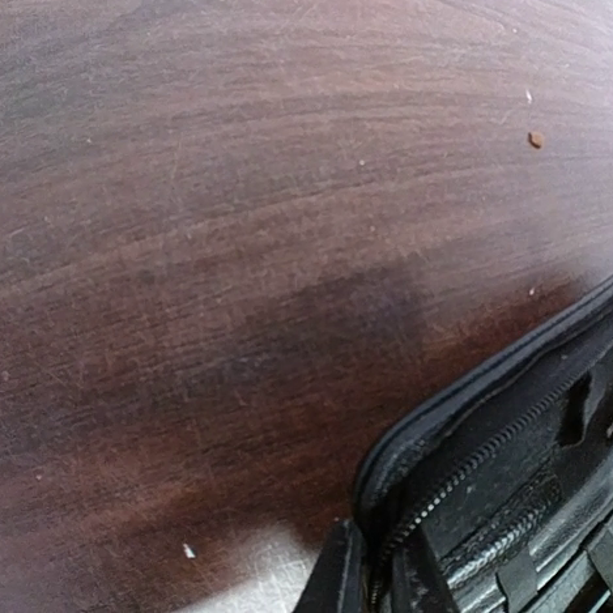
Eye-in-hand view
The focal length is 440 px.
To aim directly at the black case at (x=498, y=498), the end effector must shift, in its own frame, down.
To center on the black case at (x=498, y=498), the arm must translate right.
